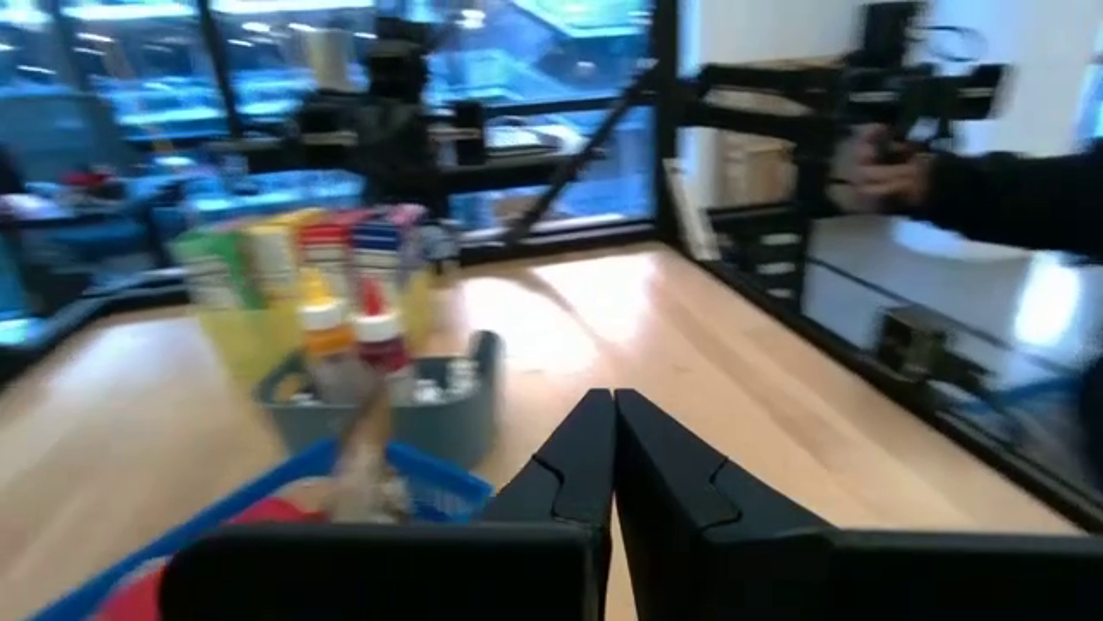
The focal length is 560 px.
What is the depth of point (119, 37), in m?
2.975
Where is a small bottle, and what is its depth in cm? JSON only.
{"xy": [381, 345], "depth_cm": 35.8}
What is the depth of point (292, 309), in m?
0.471
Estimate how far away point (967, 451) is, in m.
0.355
